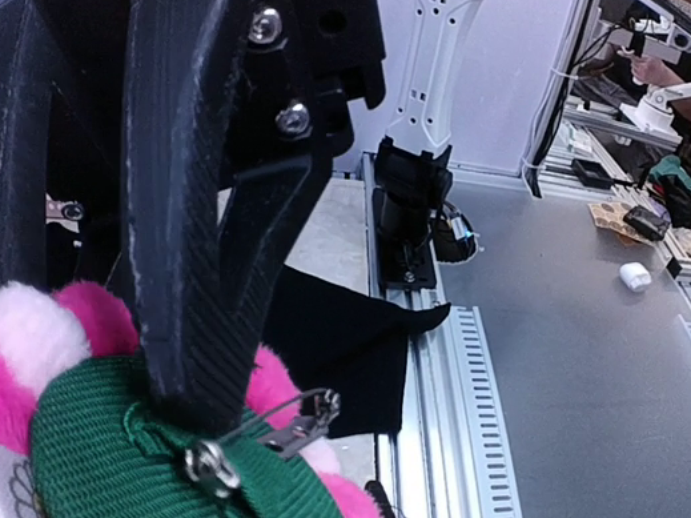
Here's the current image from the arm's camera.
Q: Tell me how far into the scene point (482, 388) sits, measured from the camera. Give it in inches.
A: Approximately 17.9 inches.
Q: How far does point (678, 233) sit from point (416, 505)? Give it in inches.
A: Close to 95.2 inches.
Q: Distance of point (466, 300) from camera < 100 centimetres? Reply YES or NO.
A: YES
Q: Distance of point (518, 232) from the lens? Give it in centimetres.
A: 66.7 centimetres.
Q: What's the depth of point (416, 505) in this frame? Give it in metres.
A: It's about 0.358 metres away.
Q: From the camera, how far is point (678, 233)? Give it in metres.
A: Its depth is about 2.049 metres.
